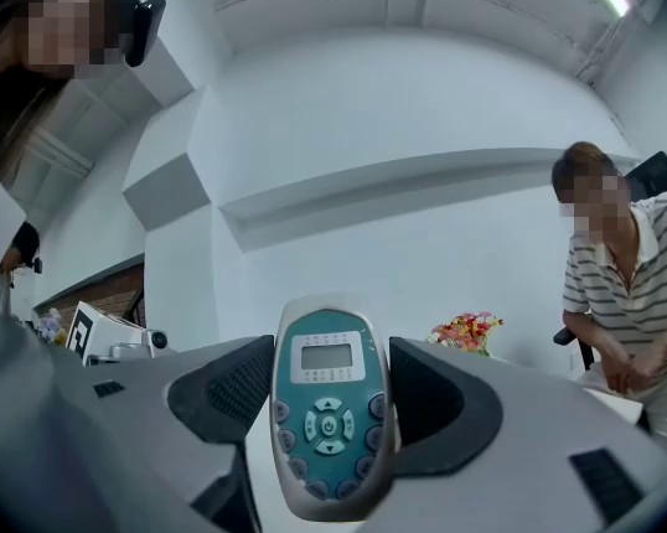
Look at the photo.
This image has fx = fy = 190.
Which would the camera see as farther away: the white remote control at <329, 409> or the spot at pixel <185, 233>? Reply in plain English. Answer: The spot at pixel <185, 233> is farther.
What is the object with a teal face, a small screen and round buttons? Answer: It is a remote control.
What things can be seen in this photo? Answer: There is a remote control between gripper jaws, a bunch of flowers, a white box with black markings, people, and white walls.
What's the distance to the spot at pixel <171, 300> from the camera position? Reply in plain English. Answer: The depth is 56.3 cm.
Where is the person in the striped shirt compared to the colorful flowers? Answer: The person in the striped shirt is to the right of the flowers.
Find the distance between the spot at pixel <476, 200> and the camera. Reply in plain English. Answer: 69.4 cm from the camera.
